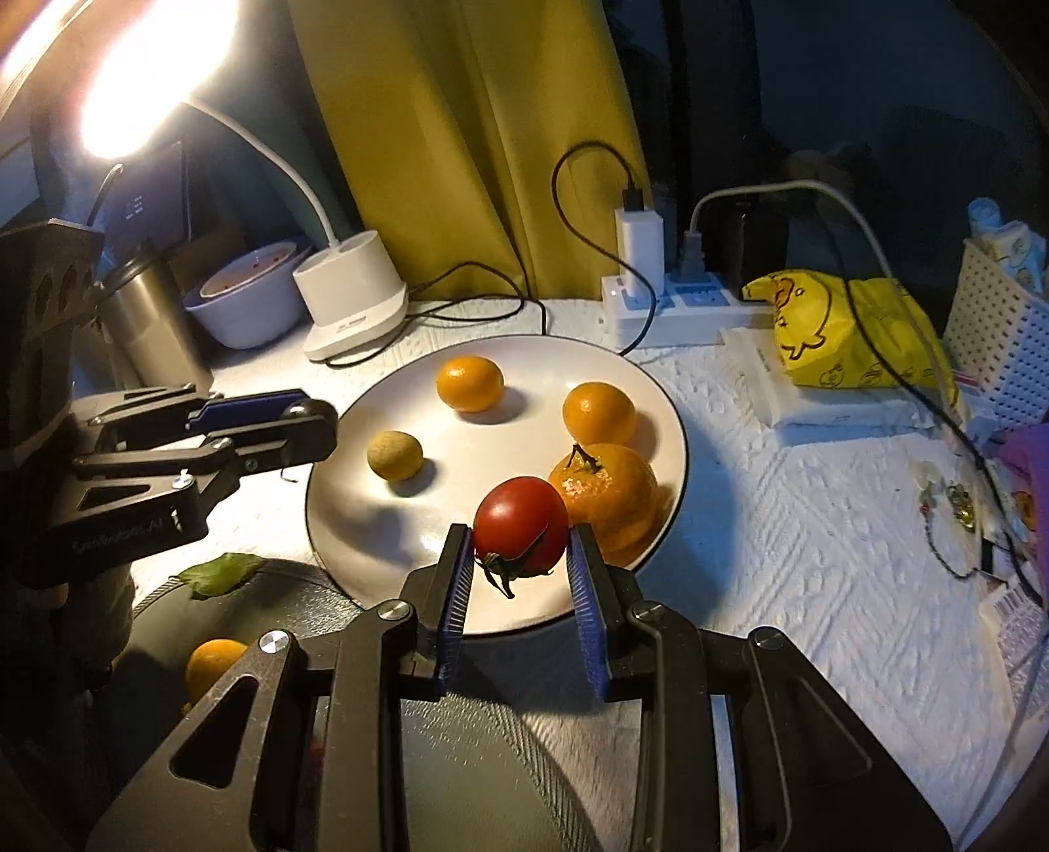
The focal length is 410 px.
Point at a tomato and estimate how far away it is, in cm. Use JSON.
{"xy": [522, 528], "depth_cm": 11.1}
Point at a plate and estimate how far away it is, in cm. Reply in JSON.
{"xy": [368, 525], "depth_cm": 18.1}
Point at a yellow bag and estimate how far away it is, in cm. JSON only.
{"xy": [846, 328], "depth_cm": 15.1}
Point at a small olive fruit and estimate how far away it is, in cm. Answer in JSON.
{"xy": [395, 456], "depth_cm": 18.8}
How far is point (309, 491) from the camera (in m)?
0.171
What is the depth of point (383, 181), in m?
0.287
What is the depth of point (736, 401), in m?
0.211
